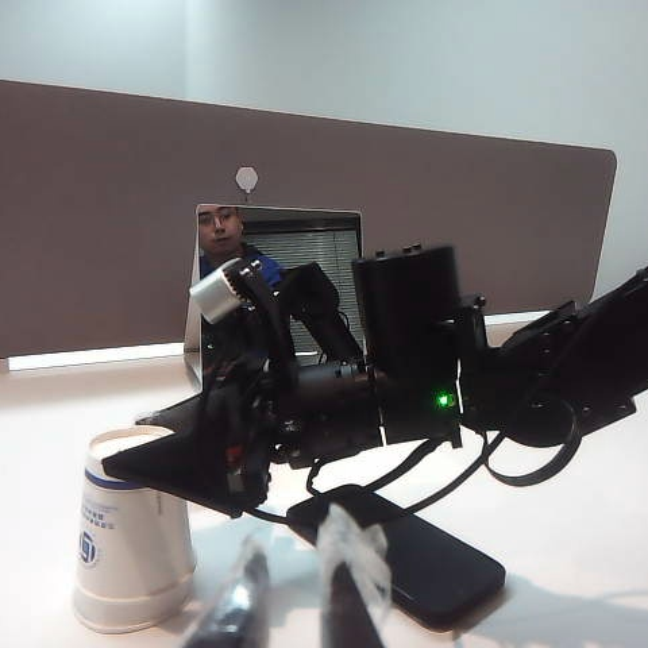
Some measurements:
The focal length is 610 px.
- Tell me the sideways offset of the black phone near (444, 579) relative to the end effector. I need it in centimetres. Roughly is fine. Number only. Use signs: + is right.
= +7
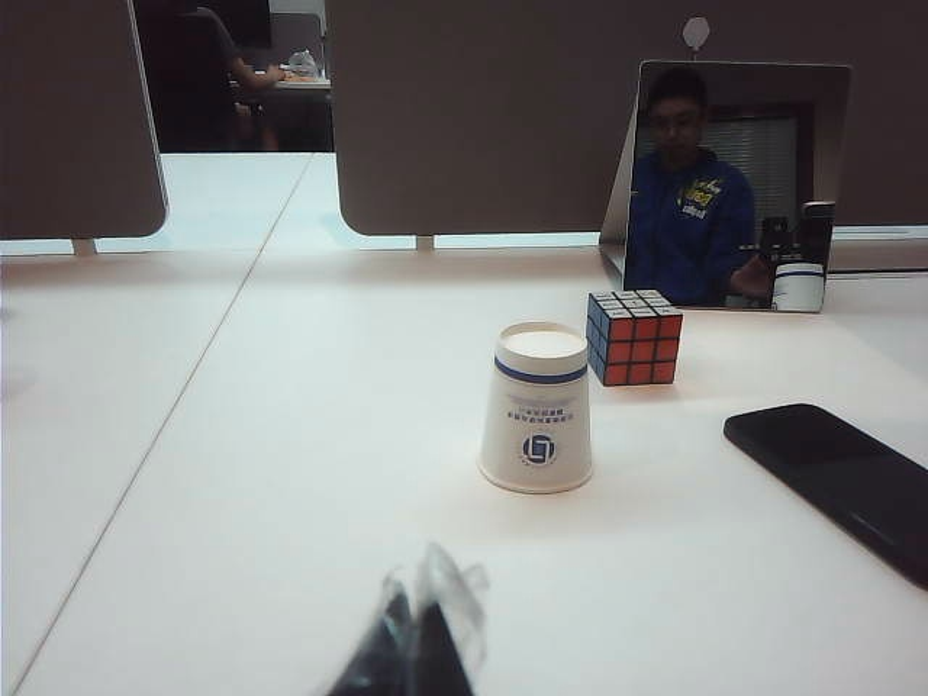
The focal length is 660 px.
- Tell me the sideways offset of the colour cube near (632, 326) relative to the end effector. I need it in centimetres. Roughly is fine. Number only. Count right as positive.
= +12
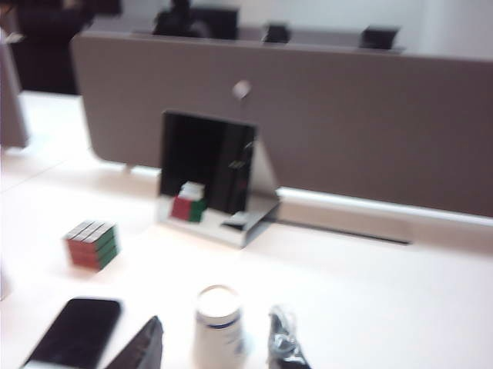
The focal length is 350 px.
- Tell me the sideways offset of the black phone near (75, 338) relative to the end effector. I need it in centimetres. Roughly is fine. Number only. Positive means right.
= -21
